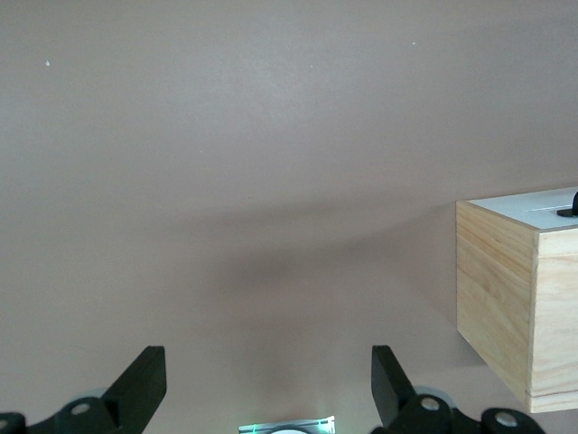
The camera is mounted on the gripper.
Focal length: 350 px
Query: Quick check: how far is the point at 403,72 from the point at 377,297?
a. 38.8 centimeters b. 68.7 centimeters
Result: a.
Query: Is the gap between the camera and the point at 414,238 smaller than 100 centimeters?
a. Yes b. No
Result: a.
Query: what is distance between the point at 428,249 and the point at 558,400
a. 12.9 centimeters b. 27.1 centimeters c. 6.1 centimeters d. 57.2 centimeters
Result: b.
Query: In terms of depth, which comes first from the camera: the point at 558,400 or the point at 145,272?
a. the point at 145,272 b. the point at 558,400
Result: b.
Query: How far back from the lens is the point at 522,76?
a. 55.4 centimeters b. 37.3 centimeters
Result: a.
